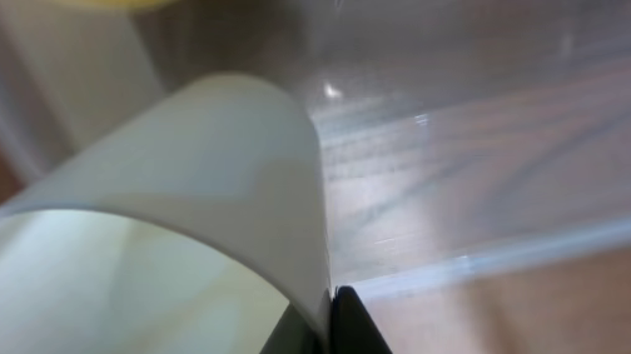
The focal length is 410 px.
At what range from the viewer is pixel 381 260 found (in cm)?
24.9

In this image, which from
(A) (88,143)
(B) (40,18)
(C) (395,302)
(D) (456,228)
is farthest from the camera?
(C) (395,302)

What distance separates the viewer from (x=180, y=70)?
196 millimetres

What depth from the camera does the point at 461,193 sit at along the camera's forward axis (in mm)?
228

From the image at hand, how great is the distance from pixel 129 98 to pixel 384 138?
0.431 feet

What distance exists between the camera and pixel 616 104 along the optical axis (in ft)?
0.668

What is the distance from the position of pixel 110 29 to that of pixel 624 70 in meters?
0.249

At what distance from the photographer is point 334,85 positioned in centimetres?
19.9

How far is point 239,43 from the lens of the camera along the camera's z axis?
190 mm

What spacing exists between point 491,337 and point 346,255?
12.4 cm

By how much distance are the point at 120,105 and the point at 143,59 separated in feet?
0.092

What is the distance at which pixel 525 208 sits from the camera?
233 millimetres

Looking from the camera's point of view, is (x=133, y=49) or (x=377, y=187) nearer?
(x=133, y=49)

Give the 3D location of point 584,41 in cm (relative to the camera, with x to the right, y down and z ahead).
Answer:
(12.8, -6.5, 19.0)

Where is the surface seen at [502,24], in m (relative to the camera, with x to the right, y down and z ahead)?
(0.087, -0.071, 0.186)

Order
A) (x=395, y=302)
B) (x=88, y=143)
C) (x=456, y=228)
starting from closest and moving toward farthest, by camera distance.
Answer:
(x=88, y=143), (x=456, y=228), (x=395, y=302)

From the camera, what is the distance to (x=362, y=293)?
0.261 meters

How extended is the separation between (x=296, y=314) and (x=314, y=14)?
5.77 inches

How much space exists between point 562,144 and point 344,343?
0.653 ft

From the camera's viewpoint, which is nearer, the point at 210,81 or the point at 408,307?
the point at 210,81

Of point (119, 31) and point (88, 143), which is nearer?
point (119, 31)

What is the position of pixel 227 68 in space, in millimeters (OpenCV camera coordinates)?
(-43, -53, 196)

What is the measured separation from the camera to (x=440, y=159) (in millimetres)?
218
